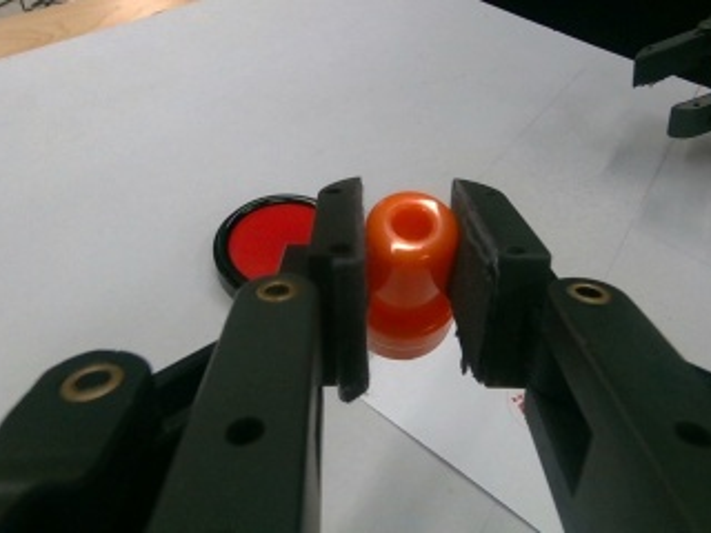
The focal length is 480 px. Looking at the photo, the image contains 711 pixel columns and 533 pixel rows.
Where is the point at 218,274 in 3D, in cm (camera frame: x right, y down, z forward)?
(-6.0, 0.3, 21.5)

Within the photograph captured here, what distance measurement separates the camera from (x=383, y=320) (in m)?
0.11

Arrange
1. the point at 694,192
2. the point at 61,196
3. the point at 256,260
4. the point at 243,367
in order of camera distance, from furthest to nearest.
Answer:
the point at 694,192, the point at 61,196, the point at 256,260, the point at 243,367

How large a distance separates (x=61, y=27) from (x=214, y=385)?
1.479 ft

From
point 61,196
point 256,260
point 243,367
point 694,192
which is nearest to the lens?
point 243,367

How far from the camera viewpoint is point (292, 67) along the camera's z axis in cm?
35.9

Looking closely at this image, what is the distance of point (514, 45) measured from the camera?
0.44m

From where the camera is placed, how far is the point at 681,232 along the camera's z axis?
28.8cm

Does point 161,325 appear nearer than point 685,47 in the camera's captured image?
Yes

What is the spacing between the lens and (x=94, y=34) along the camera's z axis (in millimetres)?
357

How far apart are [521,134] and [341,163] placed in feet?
0.46

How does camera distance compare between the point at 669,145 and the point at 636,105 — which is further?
the point at 636,105

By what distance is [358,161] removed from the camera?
29.5cm

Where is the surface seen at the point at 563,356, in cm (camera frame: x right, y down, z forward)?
(3.1, 1.3, 7.0)

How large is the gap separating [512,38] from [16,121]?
1.316 ft

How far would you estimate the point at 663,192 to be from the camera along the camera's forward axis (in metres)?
0.31

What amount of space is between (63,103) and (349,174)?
0.18 m

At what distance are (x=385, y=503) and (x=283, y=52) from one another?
1.087 ft

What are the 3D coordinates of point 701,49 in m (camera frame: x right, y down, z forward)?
(0.216, -0.135, 0.290)

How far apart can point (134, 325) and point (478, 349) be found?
162 mm

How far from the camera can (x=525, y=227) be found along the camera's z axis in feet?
0.29

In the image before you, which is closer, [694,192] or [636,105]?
[694,192]

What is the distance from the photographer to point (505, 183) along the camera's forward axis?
0.30 meters
